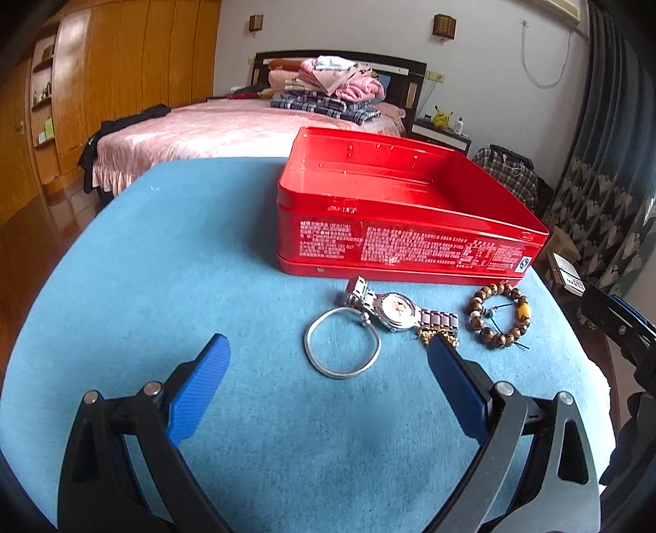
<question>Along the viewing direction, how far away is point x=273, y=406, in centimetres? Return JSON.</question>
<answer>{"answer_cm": 11}</answer>
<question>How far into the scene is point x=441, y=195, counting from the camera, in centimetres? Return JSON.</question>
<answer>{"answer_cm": 34}</answer>
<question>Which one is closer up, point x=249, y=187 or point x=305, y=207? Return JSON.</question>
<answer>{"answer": "point x=305, y=207"}</answer>
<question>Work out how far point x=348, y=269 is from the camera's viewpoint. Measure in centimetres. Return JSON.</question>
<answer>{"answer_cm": 18}</answer>
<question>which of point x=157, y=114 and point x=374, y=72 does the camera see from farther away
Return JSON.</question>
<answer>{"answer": "point x=374, y=72"}</answer>
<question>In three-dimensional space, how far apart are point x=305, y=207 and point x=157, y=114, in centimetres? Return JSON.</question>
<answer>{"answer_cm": 181}</answer>
